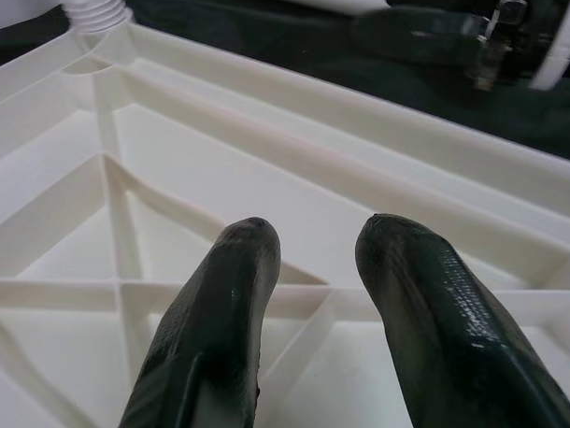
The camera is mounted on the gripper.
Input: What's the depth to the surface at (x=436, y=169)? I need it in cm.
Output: Seen from the camera, the surface at (x=436, y=169) lies at a depth of 19.1 centimeters.
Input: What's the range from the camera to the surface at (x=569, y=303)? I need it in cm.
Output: The surface at (x=569, y=303) sits 13.7 centimeters from the camera.
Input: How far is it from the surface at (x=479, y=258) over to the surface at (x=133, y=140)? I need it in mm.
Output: The distance separating the surface at (x=479, y=258) and the surface at (x=133, y=140) is roughly 200 millimeters.
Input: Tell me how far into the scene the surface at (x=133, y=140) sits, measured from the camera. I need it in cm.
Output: The surface at (x=133, y=140) is at a depth of 22.8 centimeters.
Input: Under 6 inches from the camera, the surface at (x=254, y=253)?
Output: yep
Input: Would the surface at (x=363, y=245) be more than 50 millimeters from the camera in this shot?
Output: yep
